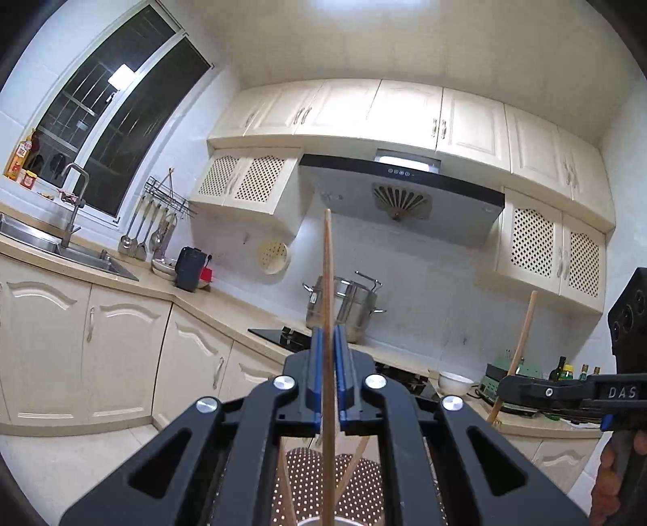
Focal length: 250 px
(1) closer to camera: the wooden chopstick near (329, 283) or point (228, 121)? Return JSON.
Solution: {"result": "wooden chopstick near (329, 283)"}
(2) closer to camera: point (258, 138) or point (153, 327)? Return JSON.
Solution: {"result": "point (153, 327)"}
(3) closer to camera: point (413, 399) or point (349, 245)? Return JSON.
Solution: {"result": "point (413, 399)"}
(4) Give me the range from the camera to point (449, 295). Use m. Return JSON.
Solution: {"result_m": 1.19}
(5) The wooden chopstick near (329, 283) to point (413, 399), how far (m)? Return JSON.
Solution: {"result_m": 0.08}
